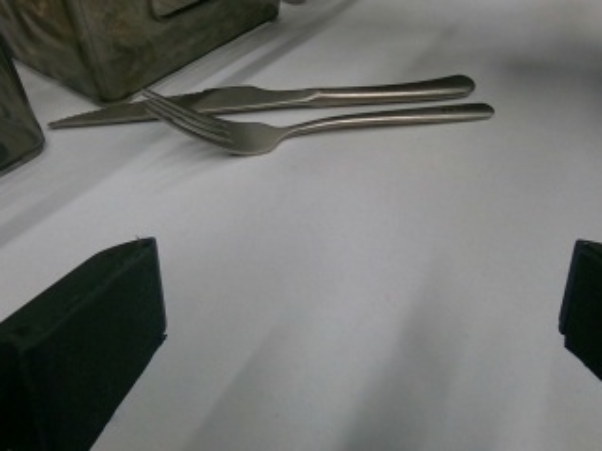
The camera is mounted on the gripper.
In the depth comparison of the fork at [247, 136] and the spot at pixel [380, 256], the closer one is the spot at pixel [380, 256].
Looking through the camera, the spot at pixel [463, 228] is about 17.7 centimeters away.
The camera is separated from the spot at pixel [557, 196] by 19.6 centimeters.
